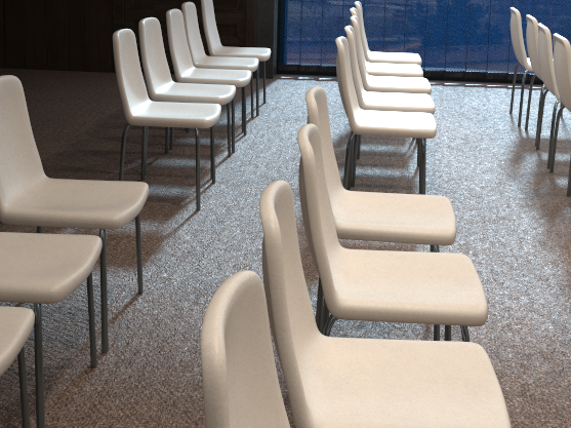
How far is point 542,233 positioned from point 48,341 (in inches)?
96.0

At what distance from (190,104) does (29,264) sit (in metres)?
2.38

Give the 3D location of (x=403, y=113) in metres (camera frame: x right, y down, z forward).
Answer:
(0.65, -0.55, 4.94)

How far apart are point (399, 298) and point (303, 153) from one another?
487mm

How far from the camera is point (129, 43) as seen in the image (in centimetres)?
491

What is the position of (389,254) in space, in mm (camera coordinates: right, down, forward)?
(325, 122, 2874)

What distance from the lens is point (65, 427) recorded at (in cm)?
284

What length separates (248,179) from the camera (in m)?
5.35

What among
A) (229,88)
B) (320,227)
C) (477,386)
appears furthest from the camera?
(229,88)

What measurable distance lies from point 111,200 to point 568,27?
631 centimetres

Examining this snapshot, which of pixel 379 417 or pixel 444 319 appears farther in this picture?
pixel 444 319

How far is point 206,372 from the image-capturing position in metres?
1.33

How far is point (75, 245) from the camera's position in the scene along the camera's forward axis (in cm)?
291

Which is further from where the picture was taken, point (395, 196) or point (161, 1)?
point (161, 1)

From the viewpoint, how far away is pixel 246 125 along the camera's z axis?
22.0ft

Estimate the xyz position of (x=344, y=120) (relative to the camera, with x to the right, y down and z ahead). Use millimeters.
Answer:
(459, -717, 6944)

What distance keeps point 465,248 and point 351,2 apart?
4.82 m

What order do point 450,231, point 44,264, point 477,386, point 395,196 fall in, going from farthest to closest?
point 395,196 → point 450,231 → point 44,264 → point 477,386

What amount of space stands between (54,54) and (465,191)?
5107 mm

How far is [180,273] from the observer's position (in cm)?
397

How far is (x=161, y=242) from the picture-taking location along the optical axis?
4319mm

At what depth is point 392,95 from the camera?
5.46 meters

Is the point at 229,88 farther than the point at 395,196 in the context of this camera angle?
Yes
